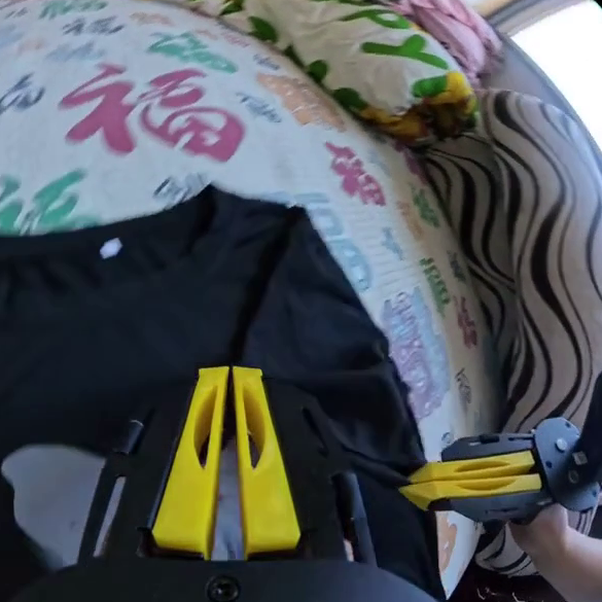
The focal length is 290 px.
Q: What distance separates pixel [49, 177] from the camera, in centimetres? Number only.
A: 17.9
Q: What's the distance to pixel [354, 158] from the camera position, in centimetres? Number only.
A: 50.5
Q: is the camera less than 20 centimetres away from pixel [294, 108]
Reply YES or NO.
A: NO
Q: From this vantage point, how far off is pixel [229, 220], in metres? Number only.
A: 0.258
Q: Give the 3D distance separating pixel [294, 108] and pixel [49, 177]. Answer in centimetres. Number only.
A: 41.4
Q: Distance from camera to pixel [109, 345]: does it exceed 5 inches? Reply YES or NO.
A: YES
